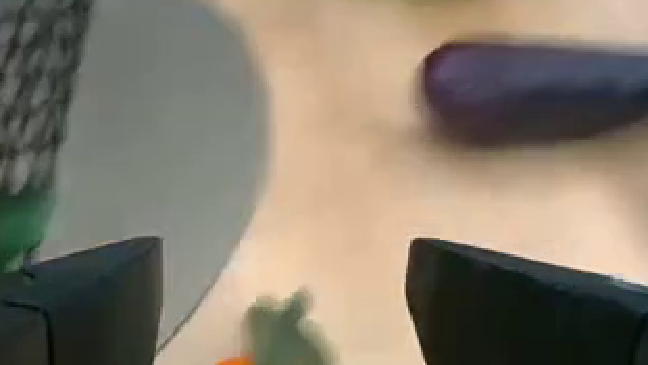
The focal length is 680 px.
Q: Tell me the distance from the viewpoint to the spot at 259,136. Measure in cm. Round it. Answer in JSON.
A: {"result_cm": 29}
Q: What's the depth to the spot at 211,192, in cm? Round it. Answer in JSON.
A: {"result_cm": 27}
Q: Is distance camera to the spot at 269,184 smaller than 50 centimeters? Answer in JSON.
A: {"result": true}
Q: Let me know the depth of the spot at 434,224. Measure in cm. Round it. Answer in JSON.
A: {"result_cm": 26}
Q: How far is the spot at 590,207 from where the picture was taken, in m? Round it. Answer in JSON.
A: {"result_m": 0.26}
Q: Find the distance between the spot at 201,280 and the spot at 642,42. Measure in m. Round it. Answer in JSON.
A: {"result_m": 0.24}
